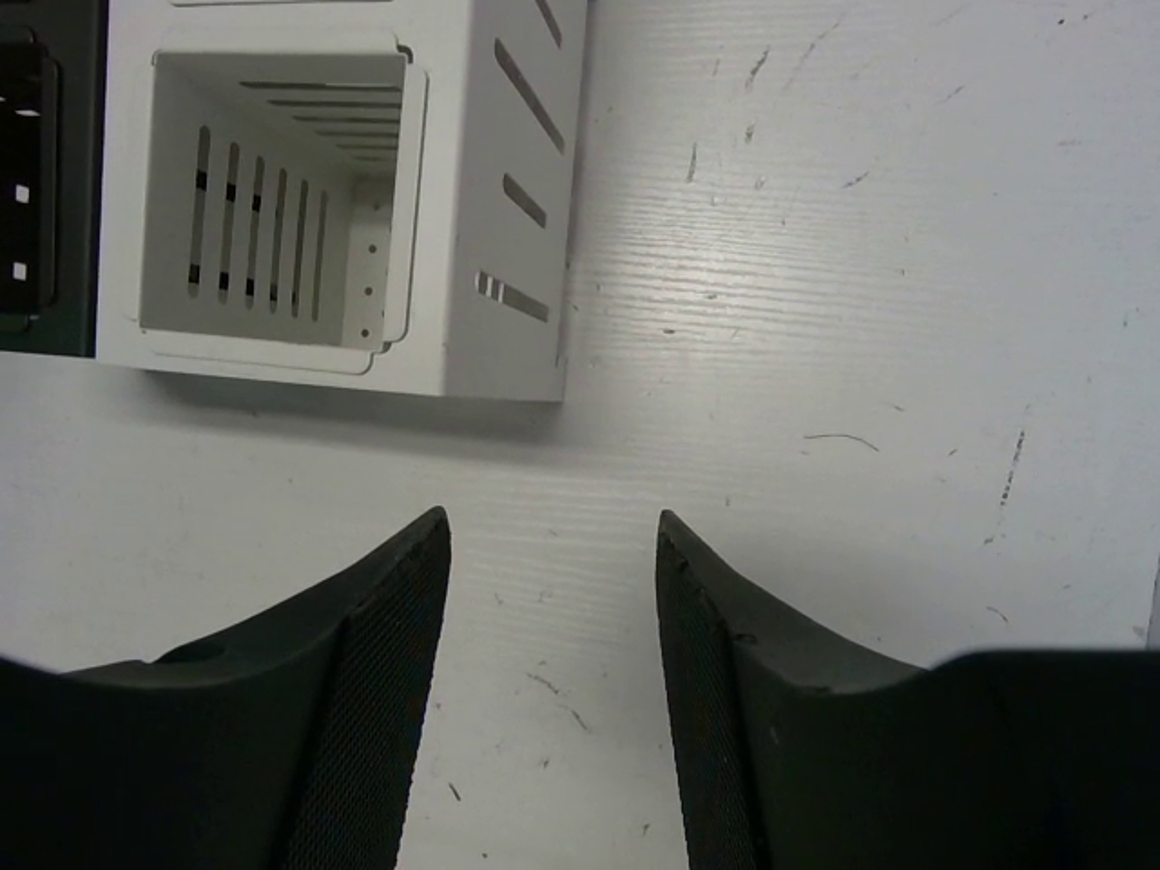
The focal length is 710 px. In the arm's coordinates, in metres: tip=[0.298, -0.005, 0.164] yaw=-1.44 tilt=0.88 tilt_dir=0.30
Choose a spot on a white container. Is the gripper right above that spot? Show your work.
White container: at (486, 200)
Going straight down, the gripper lands at: (637, 477)
Gap right in the image ≈ -0.028 m
Gap up in the image ≈ 0.082 m
Image right, in the arm's axes = (cos(yaw), sin(yaw)) = (cos(-1.44), sin(-1.44)) = (0.130, -0.991)
Image up, in the arm's axes = (-sin(yaw), cos(yaw)) = (0.991, 0.130)
Move = gap right · image right + gap up · image up = -0.028 · (0.130, -0.991) + 0.082 · (0.991, 0.130) = (0.078, 0.038) m
Target = tip + move = (0.298, -0.005) + (0.078, 0.038) = (0.376, 0.033) m
Distance to move = √(0.078² + 0.038²) = 0.087 m
Lined up (within 0.02 m)? 0.087 ≥ 0.02, so no
